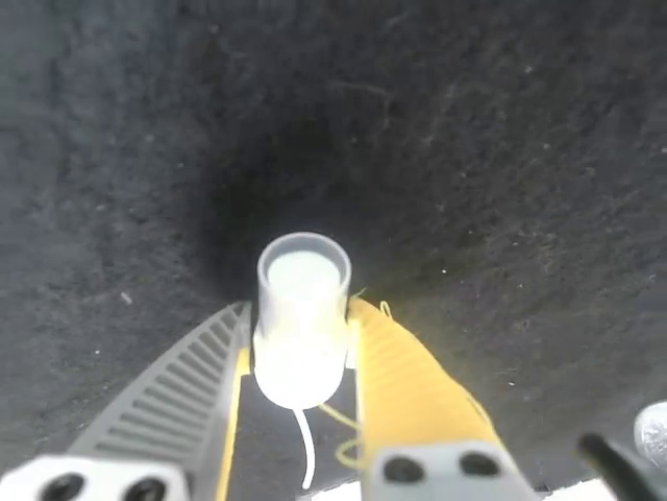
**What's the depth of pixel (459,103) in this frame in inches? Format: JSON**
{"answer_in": 3.4}

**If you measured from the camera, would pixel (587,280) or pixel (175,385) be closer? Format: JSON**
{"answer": "pixel (175,385)"}

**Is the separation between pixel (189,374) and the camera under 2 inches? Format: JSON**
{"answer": false}

